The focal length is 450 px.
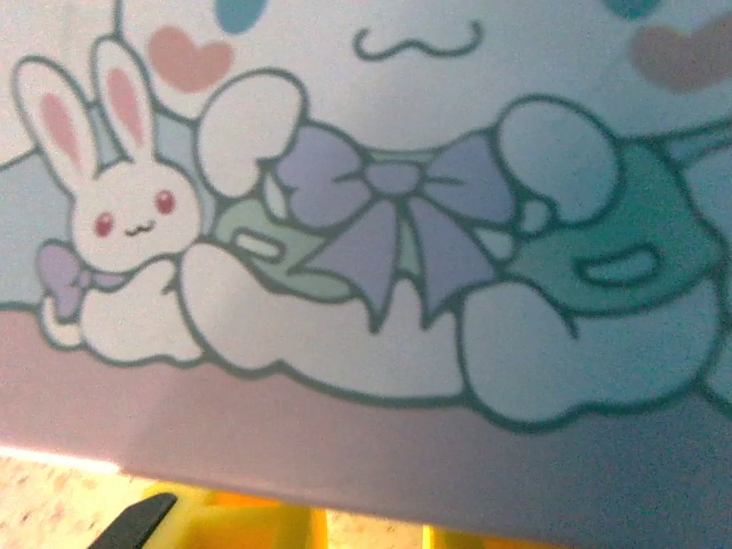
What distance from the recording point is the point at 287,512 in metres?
0.06

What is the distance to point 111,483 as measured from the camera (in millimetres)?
119

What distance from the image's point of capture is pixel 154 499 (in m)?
0.06

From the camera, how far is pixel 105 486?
11.9 centimetres

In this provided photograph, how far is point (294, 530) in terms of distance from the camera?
58 millimetres
